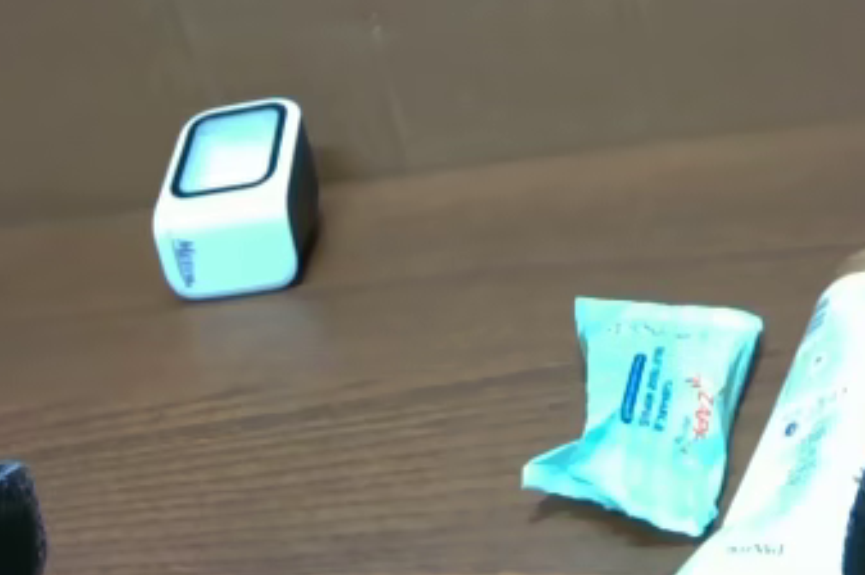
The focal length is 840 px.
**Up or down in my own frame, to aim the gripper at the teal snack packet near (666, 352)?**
Down

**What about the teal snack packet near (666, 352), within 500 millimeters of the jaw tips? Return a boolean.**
True

